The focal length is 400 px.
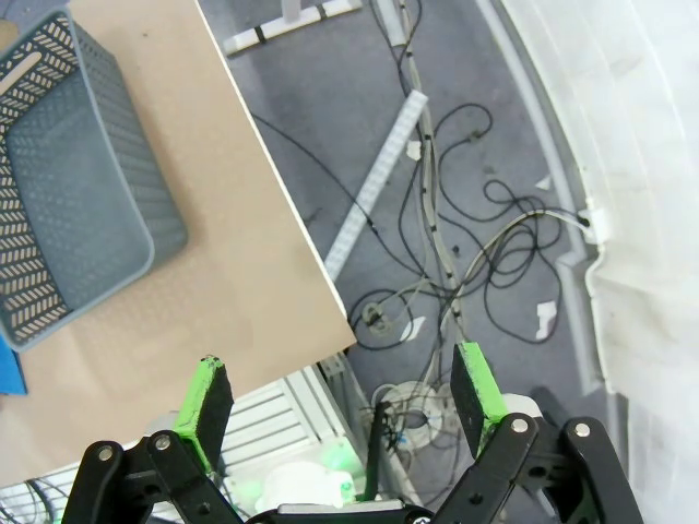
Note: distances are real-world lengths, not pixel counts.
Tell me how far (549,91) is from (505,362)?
108.0 centimetres

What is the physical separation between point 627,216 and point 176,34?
1.373m

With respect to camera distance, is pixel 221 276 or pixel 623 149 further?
pixel 623 149

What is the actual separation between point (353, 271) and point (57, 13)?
119.1 centimetres

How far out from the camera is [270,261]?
0.430m

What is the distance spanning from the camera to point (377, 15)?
122.9 centimetres

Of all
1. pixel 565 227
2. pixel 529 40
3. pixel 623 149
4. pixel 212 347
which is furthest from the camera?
pixel 565 227

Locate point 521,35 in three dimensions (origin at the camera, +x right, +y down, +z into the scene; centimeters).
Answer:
(65.3, -89.6, 120.5)

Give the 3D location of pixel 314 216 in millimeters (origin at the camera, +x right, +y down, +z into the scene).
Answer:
(-118, -190, 1333)

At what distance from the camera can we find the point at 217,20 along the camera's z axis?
1.174 m

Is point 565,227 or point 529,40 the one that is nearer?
point 529,40

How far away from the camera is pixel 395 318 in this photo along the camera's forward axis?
1412 mm

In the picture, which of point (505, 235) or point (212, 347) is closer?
point (212, 347)

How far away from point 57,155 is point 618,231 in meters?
1.560

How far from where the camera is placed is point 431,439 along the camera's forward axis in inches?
58.77

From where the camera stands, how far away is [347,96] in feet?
4.179

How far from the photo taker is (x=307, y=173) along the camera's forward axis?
51.40 inches

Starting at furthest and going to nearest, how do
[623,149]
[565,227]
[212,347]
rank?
[565,227], [623,149], [212,347]

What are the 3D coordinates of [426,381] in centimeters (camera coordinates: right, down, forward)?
(29.7, 41.6, 145.5)

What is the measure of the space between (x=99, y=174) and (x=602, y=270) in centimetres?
154.8

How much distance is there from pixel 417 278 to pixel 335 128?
600 mm

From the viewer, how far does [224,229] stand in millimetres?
421

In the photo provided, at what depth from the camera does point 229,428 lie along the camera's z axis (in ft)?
2.007
